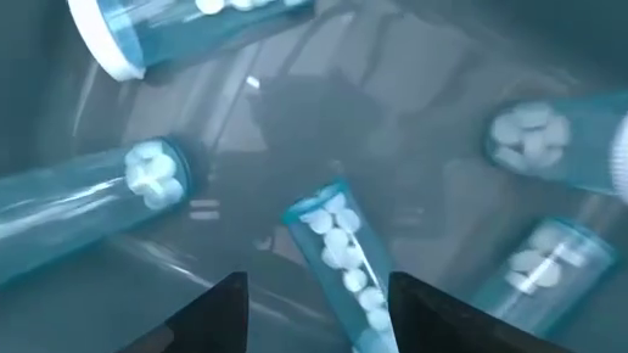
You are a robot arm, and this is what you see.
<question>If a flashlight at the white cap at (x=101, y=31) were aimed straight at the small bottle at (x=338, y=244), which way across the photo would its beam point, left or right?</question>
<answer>right</answer>
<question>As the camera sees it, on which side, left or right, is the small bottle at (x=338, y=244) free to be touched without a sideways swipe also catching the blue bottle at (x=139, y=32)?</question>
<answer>right</answer>
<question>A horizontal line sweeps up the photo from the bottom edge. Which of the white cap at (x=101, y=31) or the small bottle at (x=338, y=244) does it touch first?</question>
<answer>the small bottle</answer>
